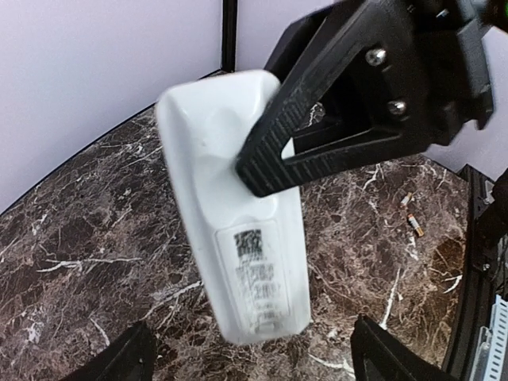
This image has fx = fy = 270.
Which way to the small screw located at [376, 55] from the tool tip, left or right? Right
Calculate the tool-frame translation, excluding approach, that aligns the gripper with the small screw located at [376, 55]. Right by 0.041m / up by 0.097m
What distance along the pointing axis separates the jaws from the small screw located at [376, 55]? 0.027m
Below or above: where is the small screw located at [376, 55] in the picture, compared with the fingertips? Above
